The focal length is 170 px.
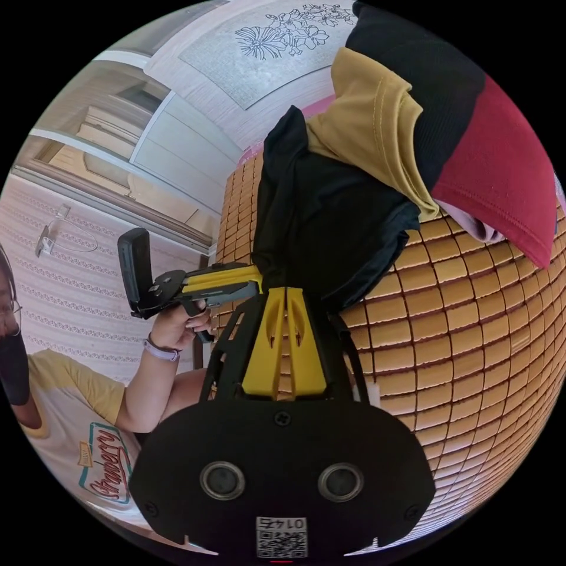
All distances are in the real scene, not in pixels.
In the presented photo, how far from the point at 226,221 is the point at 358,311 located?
42.5 cm

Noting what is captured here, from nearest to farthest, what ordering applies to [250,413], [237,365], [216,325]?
[250,413] → [237,365] → [216,325]

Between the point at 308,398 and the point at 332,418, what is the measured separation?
15mm

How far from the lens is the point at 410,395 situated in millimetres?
132

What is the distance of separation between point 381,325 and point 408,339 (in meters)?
0.04

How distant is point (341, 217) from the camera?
17.6 cm

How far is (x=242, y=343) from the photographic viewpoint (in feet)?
0.25

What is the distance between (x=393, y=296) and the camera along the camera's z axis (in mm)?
174

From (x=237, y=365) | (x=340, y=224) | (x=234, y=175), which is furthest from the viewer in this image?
(x=234, y=175)

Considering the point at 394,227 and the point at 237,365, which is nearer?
the point at 237,365

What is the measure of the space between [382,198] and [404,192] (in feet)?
0.10

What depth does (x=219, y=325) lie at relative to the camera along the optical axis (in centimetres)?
34.0

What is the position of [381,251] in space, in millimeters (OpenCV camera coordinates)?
(102, -39, 154)

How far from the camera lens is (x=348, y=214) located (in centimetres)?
16.9

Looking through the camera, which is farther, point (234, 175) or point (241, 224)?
point (234, 175)

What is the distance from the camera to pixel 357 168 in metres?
0.16

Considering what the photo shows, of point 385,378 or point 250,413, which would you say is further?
point 385,378

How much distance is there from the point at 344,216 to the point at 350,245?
37 millimetres

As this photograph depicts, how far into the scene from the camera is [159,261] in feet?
4.27

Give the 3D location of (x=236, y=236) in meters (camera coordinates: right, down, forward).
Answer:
(-0.119, -0.128, 0.387)

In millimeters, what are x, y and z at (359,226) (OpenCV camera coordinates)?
(81, -67, 160)

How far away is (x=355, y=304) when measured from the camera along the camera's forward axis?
19.7cm

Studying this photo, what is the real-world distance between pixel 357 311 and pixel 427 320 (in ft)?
0.29
